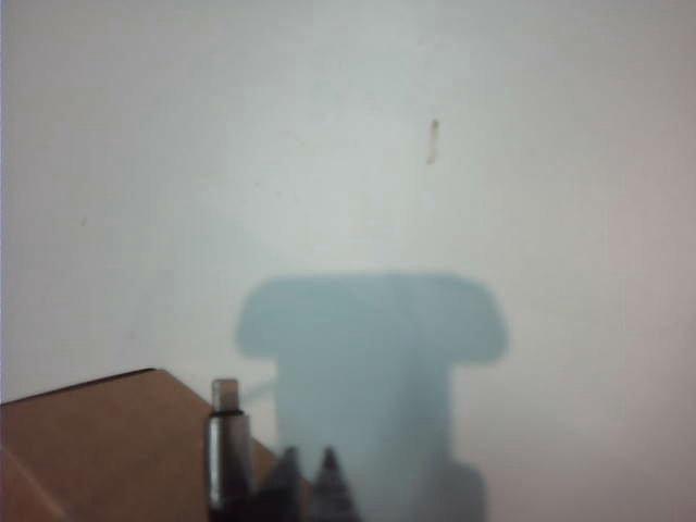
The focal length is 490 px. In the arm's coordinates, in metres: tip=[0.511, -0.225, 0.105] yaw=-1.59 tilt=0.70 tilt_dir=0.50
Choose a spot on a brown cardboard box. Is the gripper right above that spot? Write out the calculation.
Brown cardboard box: pixel (98, 446)
Going straight down, the gripper lands at: (405, 404)
Gap right in the picture: about -0.067 m
Gap up in the picture: about -0.008 m
Picture right, in the arm's axes = (cos(yaw), sin(yaw)) = (cos(-1.59), sin(-1.59)) = (-0.019, -1.000)
Picture up, in the arm's axes = (-sin(yaw), cos(yaw)) = (1.000, -0.019)
Move = gap right * picture right + gap up * picture up = -0.067 * (-0.019, -1.000) + (-0.008) * (1.000, -0.019) = (-0.007, 0.067) m
Goal = tip + move = (0.511, -0.225) + (-0.007, 0.067) = (0.504, -0.158) m
Distance to move = sqrt((-0.007)^2 + 0.067^2) = 0.067 m
Lined up (within 0.02 m)? 0.067 >= 0.02, so no
